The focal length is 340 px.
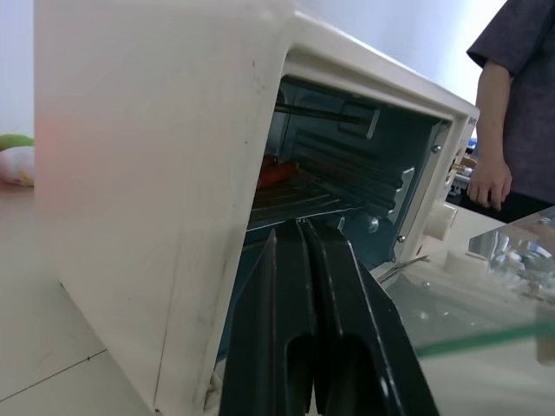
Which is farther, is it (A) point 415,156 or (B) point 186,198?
(A) point 415,156

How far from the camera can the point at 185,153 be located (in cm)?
11.4

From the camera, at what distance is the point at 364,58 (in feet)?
0.454

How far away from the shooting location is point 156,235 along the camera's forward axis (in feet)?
0.427

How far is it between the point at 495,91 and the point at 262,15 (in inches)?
37.85

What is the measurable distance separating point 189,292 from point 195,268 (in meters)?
0.011

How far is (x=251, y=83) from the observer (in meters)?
0.099

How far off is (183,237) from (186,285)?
18mm

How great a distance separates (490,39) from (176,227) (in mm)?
1021

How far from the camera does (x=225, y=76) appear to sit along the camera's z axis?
103 mm

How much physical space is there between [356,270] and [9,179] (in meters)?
0.449

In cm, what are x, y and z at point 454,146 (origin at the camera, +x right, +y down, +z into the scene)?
(16.4, -5.9, 31.5)

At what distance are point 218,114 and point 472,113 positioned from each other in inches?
11.07

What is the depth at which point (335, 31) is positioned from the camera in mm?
113

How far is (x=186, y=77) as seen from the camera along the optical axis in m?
0.109

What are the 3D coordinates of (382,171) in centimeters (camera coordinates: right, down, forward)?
(11.0, -4.0, 35.7)

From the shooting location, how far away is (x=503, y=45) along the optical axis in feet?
2.739

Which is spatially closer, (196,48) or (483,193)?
(196,48)

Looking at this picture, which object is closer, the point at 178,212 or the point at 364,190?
the point at 178,212

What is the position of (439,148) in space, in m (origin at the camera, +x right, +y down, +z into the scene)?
(0.150, -0.056, 0.317)

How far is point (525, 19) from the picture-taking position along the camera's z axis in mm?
815

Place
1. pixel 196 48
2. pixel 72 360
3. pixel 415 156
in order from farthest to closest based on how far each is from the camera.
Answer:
pixel 415 156 → pixel 72 360 → pixel 196 48

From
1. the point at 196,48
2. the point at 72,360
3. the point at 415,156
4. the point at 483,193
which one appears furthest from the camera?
the point at 483,193
